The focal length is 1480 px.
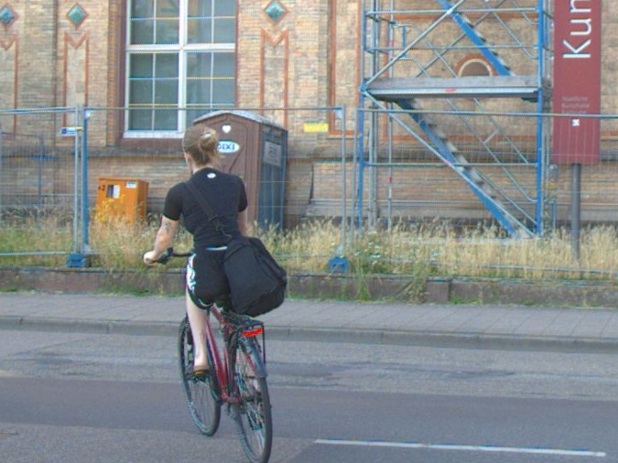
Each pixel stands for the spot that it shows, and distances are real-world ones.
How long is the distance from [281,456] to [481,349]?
720cm

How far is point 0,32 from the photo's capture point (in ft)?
85.1

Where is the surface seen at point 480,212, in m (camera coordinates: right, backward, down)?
(2.57, -22.18, -0.26)

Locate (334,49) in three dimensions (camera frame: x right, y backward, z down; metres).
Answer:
(0.40, -22.85, -2.68)

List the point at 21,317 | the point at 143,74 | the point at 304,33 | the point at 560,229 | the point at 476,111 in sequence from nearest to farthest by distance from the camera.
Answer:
the point at 21,317
the point at 560,229
the point at 476,111
the point at 304,33
the point at 143,74

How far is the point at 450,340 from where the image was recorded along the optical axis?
598 inches

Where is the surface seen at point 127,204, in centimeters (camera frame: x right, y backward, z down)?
(-290, -2428, -42)

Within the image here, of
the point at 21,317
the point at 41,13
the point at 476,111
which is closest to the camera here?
the point at 21,317

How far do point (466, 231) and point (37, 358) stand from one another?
9528 mm

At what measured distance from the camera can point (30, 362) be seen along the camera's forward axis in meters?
13.3

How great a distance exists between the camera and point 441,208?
2238 centimetres

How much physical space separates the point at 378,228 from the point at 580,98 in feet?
11.0

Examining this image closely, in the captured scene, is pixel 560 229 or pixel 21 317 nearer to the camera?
pixel 21 317

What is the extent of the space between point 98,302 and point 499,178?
6855 millimetres

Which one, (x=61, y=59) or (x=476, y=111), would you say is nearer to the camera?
(x=476, y=111)

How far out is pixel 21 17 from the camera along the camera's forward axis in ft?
84.6

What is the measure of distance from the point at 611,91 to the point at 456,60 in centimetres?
240

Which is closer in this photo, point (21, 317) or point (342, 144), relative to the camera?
point (21, 317)

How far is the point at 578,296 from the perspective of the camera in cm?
1746

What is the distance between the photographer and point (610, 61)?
2151 centimetres

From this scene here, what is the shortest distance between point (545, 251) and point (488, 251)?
748mm

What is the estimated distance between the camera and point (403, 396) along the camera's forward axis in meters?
11.0

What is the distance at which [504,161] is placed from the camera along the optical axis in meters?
22.0
